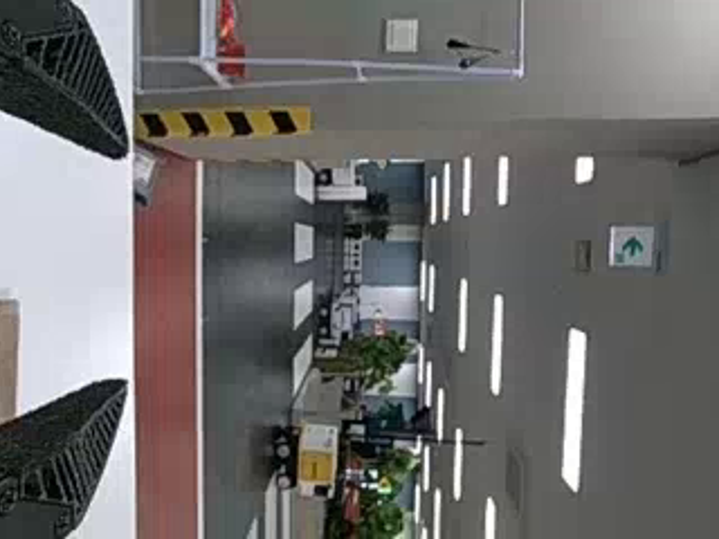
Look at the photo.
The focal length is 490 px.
please estimate depth for the surface at column 529, row 151
(Unit: m) Digits only.
2.56
please estimate depth for the surface at column 97, row 315
(Unit: m) Digits only.
0.45
please estimate depth for the surface at column 162, row 93
(Unit: m) Digits only.
1.95
please estimate depth for the surface at column 439, row 61
(Unit: m) Digits only.
1.95
please estimate depth for the surface at column 333, row 122
(Unit: m) Digits only.
1.99
please estimate depth for the surface at column 219, row 81
(Unit: m) Digits only.
1.85
What is the depth value of the surface at column 490, row 337, in m? Digits only.
6.84
Estimate the distance that separates the surface at column 333, row 122 and the surface at column 219, row 81. (Unit: m) Digits only.
0.48
